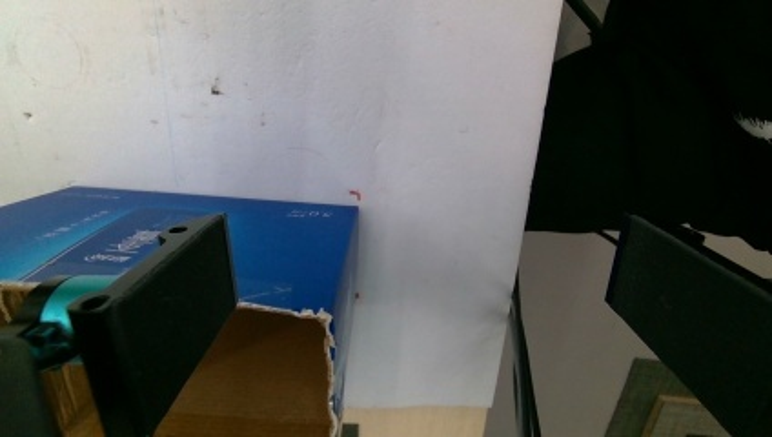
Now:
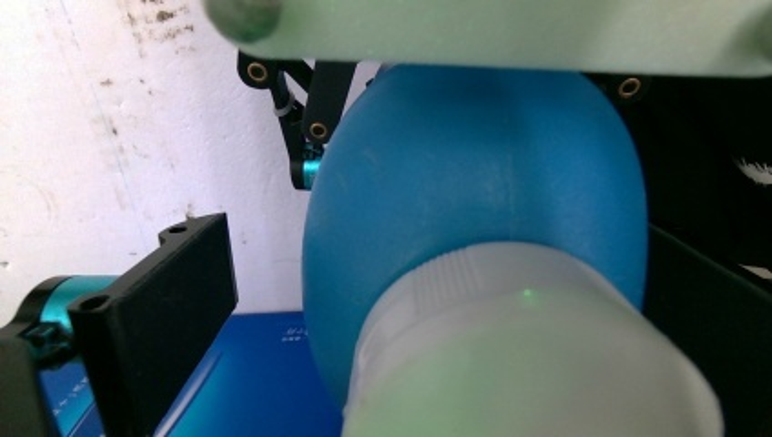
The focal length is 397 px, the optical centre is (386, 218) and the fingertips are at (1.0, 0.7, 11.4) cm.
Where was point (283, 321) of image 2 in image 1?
[288, 205]
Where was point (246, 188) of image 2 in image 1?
[273, 68]
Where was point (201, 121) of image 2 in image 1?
out of view
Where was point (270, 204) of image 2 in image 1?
[294, 88]
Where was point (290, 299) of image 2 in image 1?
[297, 189]
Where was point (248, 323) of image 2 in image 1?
[253, 204]
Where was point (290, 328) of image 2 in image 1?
[294, 210]
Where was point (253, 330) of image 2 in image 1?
[257, 208]
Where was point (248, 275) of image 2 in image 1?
[260, 160]
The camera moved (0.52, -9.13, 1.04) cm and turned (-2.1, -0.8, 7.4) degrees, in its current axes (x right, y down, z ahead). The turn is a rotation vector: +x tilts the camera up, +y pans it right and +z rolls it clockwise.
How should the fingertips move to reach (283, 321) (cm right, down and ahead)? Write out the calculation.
In image 1: (288, 205)
Lens distortion: small
Without the rotation = (288, 205) rotated by (2.1, 0.8, -7.4) degrees = (292, 203)
Parallax in y = 203 − 321 = -118 px
Pixels from centre = 203 − 218 = -15 px
Depth = (focal length × move down − pixels from centre × move ahead) / parallax = (397 × (-9.13) − (-15) × 1.04) / (-118) = (-3624.61 − (-15.6)) / (-118) = -3609.01 / (-118) = 30.6 cm
Right of the camera = (x − centre x) × depth / focal length = (283 − 386) × 30.6 / 397 = -7.9 cm
Down from the camera = (y − centre y) × depth / focal length = (321 − 218) × 30.6 / 397 = 7.9 cm
Offset = (right, down, depth) − fingertips = (-7.9, 7.9, 30.6) − (1.0, 0.7, 11.4) = (-8.9, 7.2, 19.2) cm
Between the fingers? no
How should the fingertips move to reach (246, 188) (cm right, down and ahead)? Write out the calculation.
In image 1: (273, 68)
Lens distortion: small
Without the rotation = (273, 68) rotated by (2.1, 0.8, -7.4) degrees = (258, 68)
Parallax in y = 68 − 188 = -120 px
Pixels from centre = 68 − 218 = -150 px
Depth = (focal length × move down − pixels from centre × move ahead) / parallax = (397 × (-9.13) − (-150) × 1.04) / (-120) = (-3624.61 − (-156)) / (-120) = -3468.61 / (-120) = 28.9 cm
Right of the camera = (x − centre x) × depth / focal length = (246 − 386) × 28.9 / 397 = -10.2 cm
Down from the camera = (y − centre y) × depth / focal length = (188 − 218) × 28.9 / 397 = -2.2 cm
Offset = (right, down, depth) − fingertips = (-10.2, -2.2, 28.9) − (1.0, 0.7, 11.4) = (-11.2, -2.9, 17.5) cm
Between the fingers? no
